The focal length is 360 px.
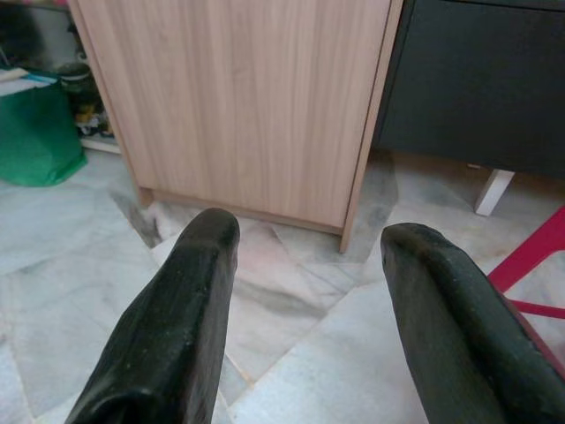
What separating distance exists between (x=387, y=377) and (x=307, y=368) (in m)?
0.154

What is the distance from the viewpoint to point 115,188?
42.13 inches

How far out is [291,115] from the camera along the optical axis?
69.0cm

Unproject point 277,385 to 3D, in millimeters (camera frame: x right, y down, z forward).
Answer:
(-17, 323, 670)

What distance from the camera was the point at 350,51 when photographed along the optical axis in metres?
0.582

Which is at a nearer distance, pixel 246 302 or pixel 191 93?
pixel 191 93

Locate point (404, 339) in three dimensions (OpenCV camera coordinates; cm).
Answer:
(2.9, 3.1, 8.7)

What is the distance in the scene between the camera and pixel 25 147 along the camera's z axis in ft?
3.229

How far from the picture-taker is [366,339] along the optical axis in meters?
0.748

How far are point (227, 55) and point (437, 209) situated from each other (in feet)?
2.455

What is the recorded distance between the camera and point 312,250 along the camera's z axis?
3.030ft

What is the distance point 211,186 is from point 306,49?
0.415 meters

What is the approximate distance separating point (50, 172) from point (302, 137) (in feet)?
2.640

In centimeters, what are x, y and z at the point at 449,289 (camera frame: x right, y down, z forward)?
(3.1, 1.4, 6.7)

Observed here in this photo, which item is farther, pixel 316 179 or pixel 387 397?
pixel 316 179

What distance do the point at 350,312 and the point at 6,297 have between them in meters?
0.768

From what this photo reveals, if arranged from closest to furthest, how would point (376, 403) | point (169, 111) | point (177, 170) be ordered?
point (376, 403) < point (169, 111) < point (177, 170)

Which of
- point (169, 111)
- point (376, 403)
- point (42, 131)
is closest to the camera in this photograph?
point (376, 403)

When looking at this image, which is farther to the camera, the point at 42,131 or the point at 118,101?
the point at 42,131

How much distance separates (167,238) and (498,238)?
896 millimetres

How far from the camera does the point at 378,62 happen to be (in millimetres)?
583

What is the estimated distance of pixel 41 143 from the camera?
100.7cm

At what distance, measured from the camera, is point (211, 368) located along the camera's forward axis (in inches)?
2.71
